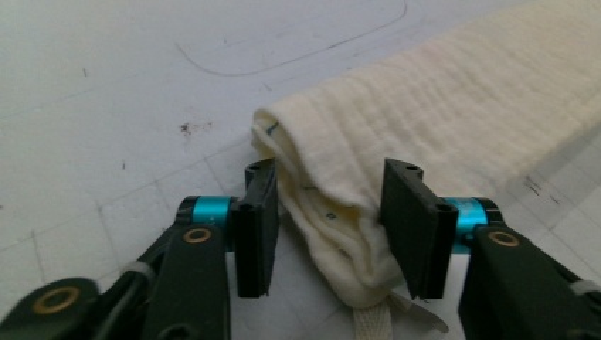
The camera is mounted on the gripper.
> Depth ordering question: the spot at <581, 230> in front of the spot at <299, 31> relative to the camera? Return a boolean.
True
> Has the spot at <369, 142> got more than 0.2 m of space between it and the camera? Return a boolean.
False
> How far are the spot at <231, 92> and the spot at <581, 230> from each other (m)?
Roughly 0.156 m
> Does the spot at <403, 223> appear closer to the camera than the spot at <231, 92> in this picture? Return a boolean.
True
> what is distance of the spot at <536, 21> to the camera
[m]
Roughly 0.152 m
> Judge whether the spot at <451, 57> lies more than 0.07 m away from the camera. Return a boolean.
True
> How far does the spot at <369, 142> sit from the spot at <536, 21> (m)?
Roughly 0.129 m
